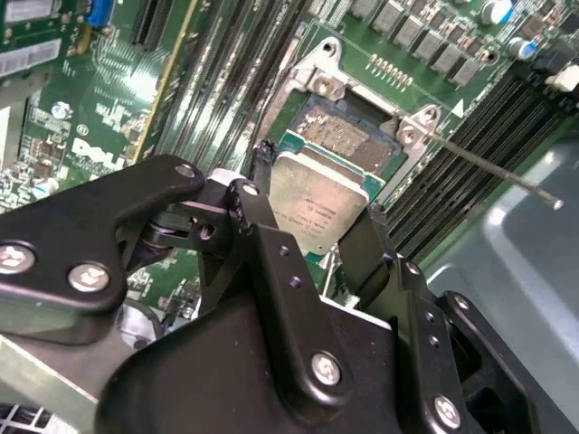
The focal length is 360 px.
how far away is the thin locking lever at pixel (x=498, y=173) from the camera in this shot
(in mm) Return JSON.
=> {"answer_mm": 125}
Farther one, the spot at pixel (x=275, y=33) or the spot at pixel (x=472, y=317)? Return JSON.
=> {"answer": "spot at pixel (x=275, y=33)"}
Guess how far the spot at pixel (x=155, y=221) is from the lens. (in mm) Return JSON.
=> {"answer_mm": 99}
